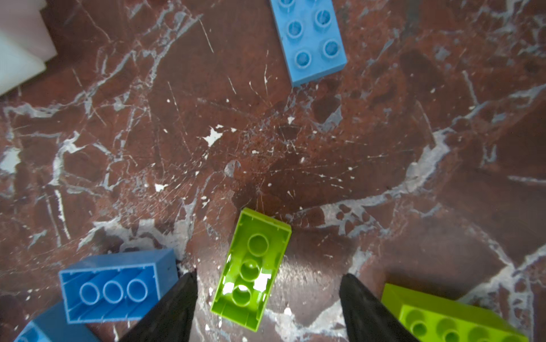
the upturned green lego at x=251, y=269 separation from fingertips:
2.9 cm.
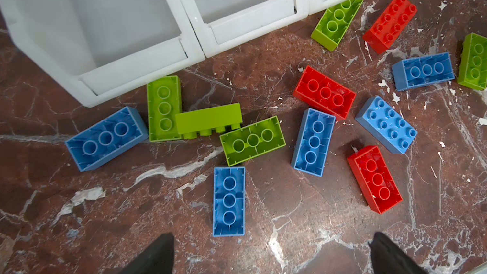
the blue lego at x=228, y=201 separation from fingertips:
14.3 cm.
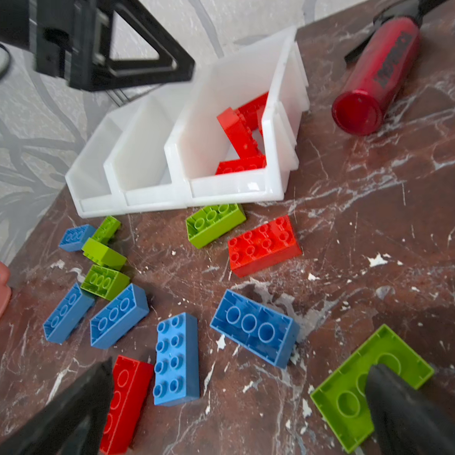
the green brick at x=342, y=397 separation from fingertips:
10.3 cm.
